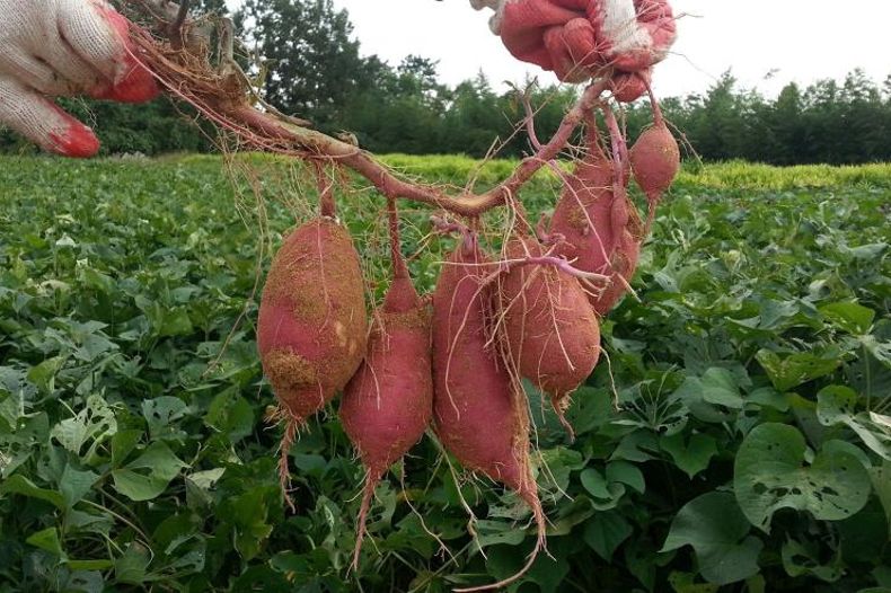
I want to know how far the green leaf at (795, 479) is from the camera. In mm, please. I'd say 1054 millimeters.
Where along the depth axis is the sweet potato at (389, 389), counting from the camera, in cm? Close to 94.3 centimeters.
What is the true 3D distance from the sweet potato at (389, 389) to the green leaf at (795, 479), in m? About 0.372 meters apart.
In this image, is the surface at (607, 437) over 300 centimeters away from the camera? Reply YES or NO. NO.
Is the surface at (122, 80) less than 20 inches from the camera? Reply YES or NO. NO.
